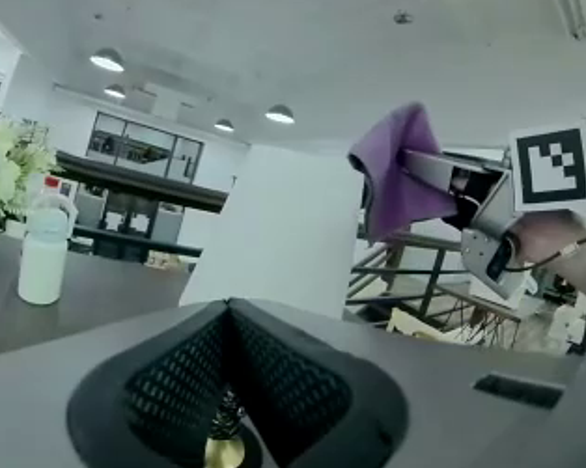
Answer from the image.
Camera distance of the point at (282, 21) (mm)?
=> 3136 mm.
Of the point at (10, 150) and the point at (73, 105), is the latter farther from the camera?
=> Yes.
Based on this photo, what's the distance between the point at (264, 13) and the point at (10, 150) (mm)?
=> 3888 mm.
